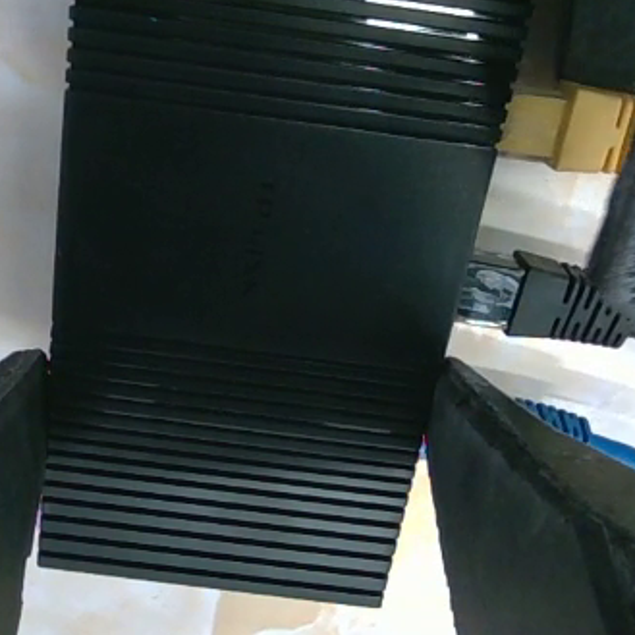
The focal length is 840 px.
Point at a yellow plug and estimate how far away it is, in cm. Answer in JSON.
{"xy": [570, 128], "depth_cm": 13.3}
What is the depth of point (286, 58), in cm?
11.8
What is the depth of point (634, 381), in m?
0.17
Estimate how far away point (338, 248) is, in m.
0.13
